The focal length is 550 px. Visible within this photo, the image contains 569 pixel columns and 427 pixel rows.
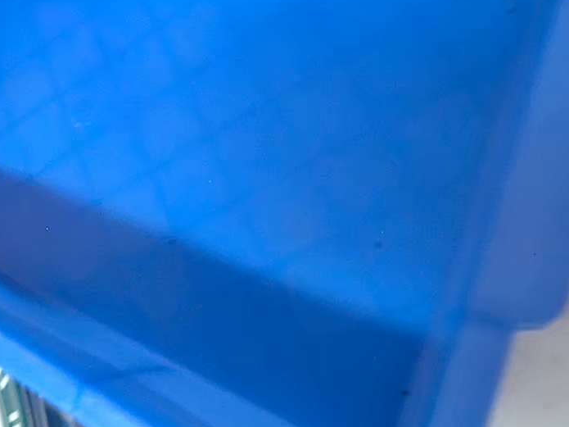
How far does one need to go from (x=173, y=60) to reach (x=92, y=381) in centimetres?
17.4

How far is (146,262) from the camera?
0.915 feet

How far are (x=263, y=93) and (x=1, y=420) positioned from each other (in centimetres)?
20.5

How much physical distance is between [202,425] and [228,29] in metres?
0.19

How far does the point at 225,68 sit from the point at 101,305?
0.438 ft

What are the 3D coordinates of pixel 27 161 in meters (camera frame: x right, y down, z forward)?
(-0.150, -0.028, 0.300)

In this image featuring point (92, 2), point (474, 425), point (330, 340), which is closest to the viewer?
point (474, 425)

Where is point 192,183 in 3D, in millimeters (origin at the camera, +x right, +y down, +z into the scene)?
(-47, -14, 283)

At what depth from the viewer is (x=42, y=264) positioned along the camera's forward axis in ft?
0.94

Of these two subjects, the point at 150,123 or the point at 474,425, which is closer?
the point at 474,425

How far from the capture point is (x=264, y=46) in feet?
0.95

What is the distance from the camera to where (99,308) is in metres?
0.28

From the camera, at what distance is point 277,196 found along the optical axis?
27.6 centimetres

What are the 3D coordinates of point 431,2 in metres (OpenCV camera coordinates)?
(0.062, -0.091, 0.282)

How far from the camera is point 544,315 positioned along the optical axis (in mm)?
166

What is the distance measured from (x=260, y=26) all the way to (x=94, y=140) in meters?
0.11

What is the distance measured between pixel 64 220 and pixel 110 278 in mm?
42

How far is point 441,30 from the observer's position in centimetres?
27.8

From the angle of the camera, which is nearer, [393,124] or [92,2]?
[393,124]

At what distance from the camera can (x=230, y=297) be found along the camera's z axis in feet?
0.89

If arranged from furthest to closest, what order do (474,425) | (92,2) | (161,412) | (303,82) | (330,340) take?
(92,2) → (303,82) → (330,340) → (161,412) → (474,425)

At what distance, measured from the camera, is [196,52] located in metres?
0.29
